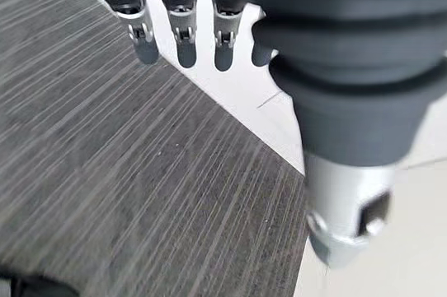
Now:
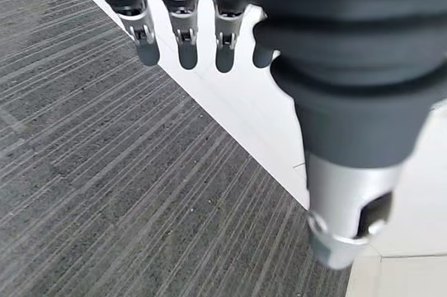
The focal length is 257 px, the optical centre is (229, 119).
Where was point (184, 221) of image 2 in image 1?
[152, 163]
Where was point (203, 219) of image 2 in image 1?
[171, 161]
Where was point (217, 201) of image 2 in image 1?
[185, 145]
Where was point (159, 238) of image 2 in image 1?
[128, 179]
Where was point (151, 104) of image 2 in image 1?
[112, 54]
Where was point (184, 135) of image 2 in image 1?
[148, 84]
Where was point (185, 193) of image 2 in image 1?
[152, 138]
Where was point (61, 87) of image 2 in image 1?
[9, 38]
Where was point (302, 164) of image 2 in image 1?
[265, 104]
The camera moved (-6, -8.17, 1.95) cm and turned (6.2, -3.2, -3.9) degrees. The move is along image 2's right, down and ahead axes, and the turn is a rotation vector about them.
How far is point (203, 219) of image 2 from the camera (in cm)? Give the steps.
Same point in image 1: (171, 161)
Lens distortion: small
Corrected for the turn = (171, 161) rotated by (-6.2, 3.2, 3.9) degrees = (181, 186)
Parallax in y = 186 - 219 = -33 px
Pixels from centre = 186 - 119 = 67 px
Depth = (focal length * move down - pixels from centre * move ahead) / parallax = (257 * (-8.17) - 67 * 1.95) / (-33) = (-2099.69 - 130.65) / (-33) = -2230.34 / (-33) = 67.6 cm
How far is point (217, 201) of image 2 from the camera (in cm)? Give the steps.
Same point in image 1: (185, 145)
Lens distortion: small
Corrected for the turn = (185, 145) rotated by (-6.2, 3.2, 3.9) degrees = (196, 171)
Parallax in y = 171 - 201 = -30 px
Pixels from centre = 171 - 119 = 52 px
Depth = (focal length * move down - pixels from centre * move ahead) / parallax = (257 * (-8.17) - 52 * 1.95) / (-30) = (-2099.69 - 101.4) / (-30) = -2201.09 / (-30) = 73.4 cm
